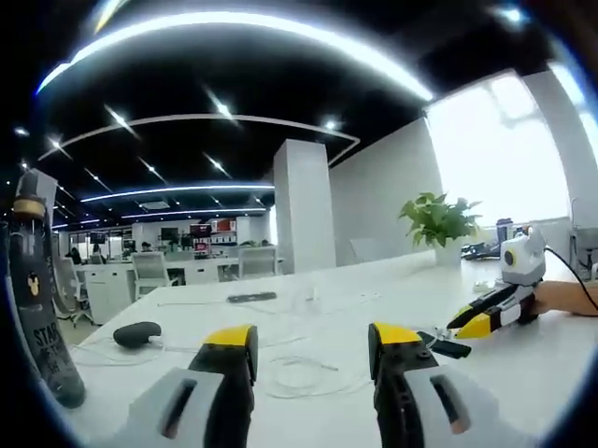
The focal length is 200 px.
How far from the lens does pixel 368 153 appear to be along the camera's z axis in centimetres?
294.1

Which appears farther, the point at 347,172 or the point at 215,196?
the point at 215,196

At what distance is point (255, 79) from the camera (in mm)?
1752

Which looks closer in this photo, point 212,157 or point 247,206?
point 212,157

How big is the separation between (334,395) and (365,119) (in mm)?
3107

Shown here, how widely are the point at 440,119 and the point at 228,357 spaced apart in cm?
288.2

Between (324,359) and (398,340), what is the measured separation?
17.3 cm

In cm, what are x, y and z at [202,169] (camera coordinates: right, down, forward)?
(-237.0, -147.6, 375.8)

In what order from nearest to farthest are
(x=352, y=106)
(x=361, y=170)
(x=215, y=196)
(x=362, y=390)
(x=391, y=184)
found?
(x=362, y=390) → (x=352, y=106) → (x=391, y=184) → (x=361, y=170) → (x=215, y=196)

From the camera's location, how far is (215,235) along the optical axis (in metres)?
4.568

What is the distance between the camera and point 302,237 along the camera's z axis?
2.703 metres

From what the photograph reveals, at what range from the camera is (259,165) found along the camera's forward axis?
3883 mm

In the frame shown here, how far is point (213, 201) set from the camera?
15.999 ft

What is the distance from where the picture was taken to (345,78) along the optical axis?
1781 millimetres

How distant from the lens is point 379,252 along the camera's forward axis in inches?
60.22

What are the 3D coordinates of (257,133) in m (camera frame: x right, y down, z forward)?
(-0.857, -1.713, 2.896)

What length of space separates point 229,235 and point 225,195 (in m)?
1.069
